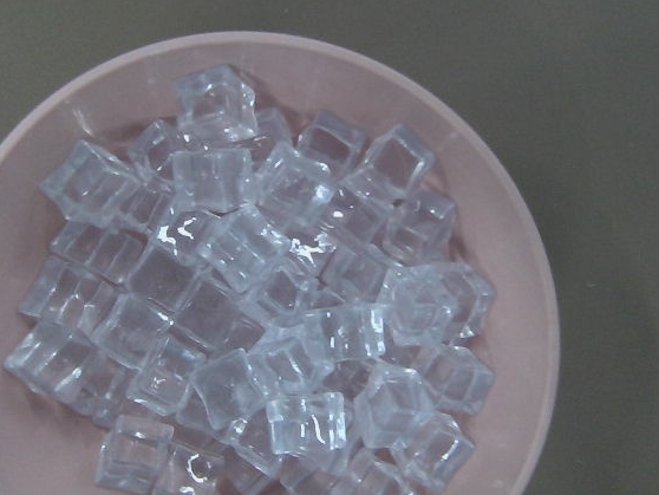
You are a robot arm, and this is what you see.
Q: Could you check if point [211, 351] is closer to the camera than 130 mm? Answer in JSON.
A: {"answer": false}
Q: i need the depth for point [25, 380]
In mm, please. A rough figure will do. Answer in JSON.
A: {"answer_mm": 201}
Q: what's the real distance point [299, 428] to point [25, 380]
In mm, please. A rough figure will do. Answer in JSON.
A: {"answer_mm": 102}
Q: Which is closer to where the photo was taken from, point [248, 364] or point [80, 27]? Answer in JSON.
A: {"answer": "point [248, 364]"}
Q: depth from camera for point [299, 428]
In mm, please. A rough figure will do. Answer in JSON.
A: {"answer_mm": 213}
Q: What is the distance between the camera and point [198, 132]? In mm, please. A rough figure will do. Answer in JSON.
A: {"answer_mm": 203}
